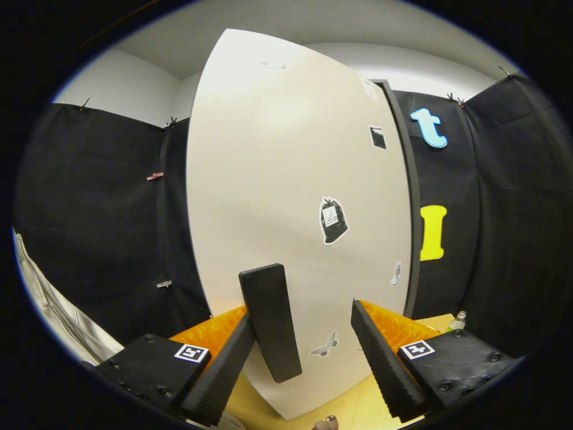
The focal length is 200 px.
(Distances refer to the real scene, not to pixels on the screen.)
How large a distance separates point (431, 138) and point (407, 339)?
42.15 inches

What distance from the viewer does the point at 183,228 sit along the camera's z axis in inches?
39.35

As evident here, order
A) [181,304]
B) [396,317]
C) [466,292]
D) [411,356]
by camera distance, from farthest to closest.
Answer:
[181,304] → [466,292] → [396,317] → [411,356]

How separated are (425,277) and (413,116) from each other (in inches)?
37.60

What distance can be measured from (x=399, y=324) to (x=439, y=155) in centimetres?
102.4

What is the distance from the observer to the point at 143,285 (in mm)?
800

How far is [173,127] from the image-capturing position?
1046mm

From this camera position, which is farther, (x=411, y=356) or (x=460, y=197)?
(x=460, y=197)

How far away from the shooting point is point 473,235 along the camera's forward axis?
683 mm

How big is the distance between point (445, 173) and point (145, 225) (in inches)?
62.60

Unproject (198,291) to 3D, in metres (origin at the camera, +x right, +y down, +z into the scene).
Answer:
(-0.515, 0.495, 0.989)

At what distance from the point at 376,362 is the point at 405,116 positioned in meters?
1.114

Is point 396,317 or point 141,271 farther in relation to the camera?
point 141,271

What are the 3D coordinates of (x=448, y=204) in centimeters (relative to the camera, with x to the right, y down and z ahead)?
(78.2, -7.1, 73.1)

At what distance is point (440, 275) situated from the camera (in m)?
0.752

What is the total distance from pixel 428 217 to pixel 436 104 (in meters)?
0.763

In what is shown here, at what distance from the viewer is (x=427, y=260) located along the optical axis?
774mm

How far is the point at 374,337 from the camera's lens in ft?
0.269

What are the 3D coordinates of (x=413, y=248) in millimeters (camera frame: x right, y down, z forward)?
(234, 70, 310)

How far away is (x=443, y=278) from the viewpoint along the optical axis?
746 mm

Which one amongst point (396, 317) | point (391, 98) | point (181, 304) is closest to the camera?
point (396, 317)

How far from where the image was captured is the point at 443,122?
701 millimetres
